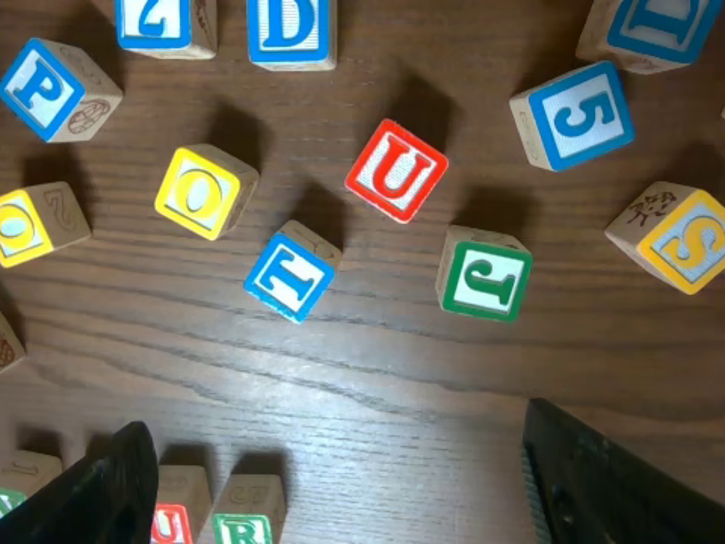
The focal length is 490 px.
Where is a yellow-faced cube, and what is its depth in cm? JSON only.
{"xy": [678, 233], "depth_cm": 17.9}
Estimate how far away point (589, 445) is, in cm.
7.2
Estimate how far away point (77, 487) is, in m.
0.069
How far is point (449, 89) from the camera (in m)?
0.204
